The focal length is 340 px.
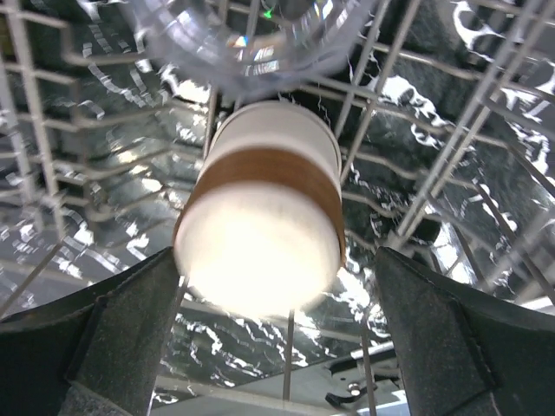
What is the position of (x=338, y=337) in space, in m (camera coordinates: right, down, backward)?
(0.057, 0.125, -0.337)

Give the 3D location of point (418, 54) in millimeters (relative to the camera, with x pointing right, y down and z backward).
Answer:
(68, -78, -166)

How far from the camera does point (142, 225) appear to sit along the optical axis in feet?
0.84

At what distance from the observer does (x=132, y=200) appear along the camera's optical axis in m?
0.24

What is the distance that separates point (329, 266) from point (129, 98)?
153mm

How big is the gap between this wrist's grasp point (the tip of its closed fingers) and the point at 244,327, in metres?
0.21

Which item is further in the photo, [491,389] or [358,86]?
[358,86]

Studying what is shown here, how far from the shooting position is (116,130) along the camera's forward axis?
20.9 cm

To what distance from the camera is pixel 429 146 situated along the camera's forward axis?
202 mm

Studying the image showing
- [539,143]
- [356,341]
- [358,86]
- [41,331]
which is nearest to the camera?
[41,331]

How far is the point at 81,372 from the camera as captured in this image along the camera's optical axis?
0.250ft

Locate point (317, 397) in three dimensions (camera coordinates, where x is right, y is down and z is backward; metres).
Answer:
(0.046, 0.229, -0.415)

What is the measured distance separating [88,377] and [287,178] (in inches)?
3.27

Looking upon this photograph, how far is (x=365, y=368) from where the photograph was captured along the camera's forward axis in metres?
0.35

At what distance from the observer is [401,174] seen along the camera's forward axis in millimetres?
207

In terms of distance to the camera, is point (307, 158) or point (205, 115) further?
point (205, 115)

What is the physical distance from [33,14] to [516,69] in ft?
0.81

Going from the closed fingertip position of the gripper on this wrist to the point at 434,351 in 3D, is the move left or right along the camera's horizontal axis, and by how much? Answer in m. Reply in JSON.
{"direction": "right", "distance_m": 0.044}

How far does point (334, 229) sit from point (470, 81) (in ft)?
0.40

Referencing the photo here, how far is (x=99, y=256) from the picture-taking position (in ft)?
0.93

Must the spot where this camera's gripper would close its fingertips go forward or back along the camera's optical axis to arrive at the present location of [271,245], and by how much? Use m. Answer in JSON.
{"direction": "back", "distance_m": 0.028}

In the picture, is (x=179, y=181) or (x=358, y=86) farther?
(x=179, y=181)

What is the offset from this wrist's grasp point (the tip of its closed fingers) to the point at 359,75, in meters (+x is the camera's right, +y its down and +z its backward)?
(0.042, -0.088, -0.022)

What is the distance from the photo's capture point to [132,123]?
205 mm

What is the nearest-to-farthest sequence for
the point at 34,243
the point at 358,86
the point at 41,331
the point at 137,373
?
the point at 41,331
the point at 137,373
the point at 358,86
the point at 34,243

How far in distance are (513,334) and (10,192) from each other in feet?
0.97

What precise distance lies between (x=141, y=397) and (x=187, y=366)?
1.028 ft
